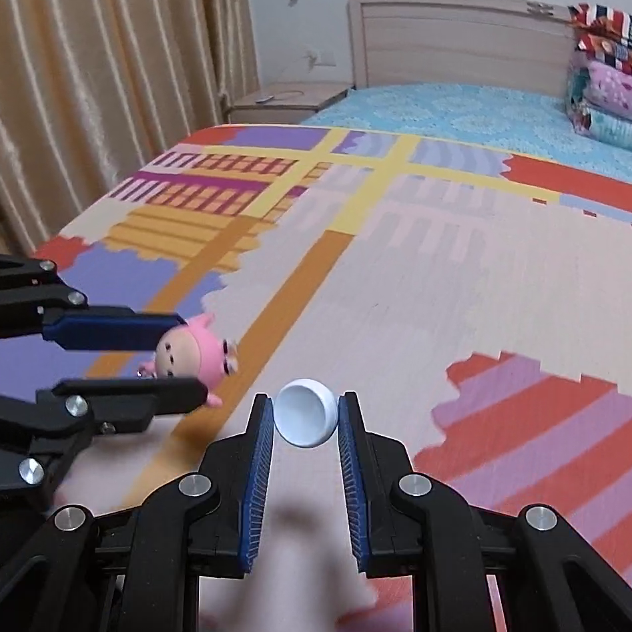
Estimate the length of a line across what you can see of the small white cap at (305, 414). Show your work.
Actual size: about 2.0 cm
Edges: (305, 379), (305, 448)
Size in the image = 448 - 379 = 69 px
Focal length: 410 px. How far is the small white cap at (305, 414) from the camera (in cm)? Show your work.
Depth = focal length * actual size / size in the image = 410 * 2.0 / 69 = 11.9 cm
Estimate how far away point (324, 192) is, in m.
0.364
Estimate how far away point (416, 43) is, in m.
1.553
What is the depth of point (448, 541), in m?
0.062
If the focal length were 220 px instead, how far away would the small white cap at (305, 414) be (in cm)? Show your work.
Depth = focal length * actual size / size in the image = 220 * 2.0 / 69 = 6.4 cm
